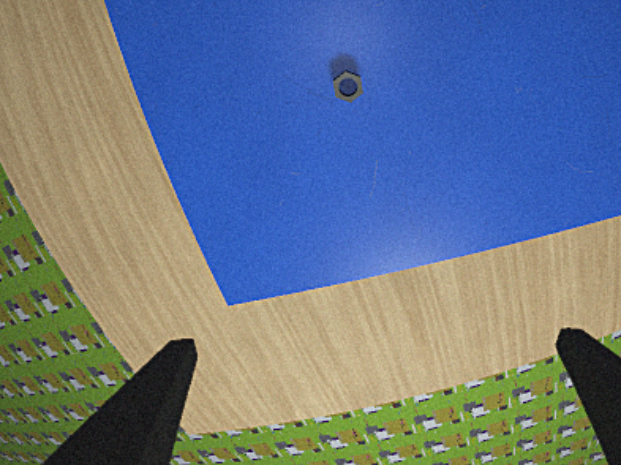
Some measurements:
Measured only along the gripper's pointing direction, how far away from the fingertips is the nut? Answer in a sentence.
The forward offset of the nut from the gripper's fingertips along the gripper's pointing direction is 0.239 m.
Say whether the point at (261, 312) is less than 0.8 m from the pincer tips. True or false?
True
How far would the fingers have to move in a straight line to touch the point at (313, 320)? Answer in a sentence.
The distance separating the point at (313, 320) from the fingertips is 0.320 m.
Q: Based on the wrist camera image, which vertical direction must the end effector shift to point directly at the nut? Answer in a sentence.
For pointing at the nut, the required shift in the wrist image is up.
